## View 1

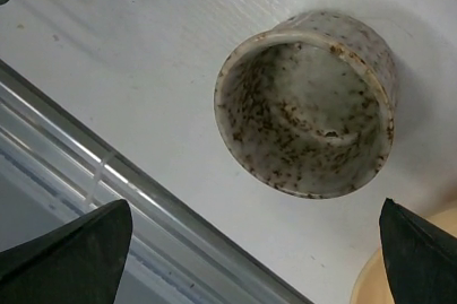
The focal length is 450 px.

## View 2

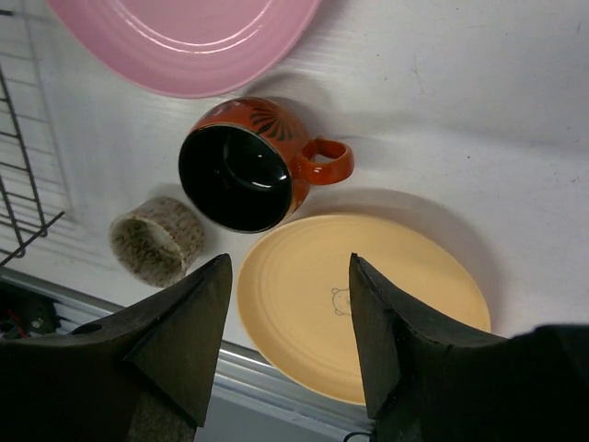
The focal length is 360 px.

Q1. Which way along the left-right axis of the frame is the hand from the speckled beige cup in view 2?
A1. Right.

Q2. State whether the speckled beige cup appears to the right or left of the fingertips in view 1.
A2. Right.

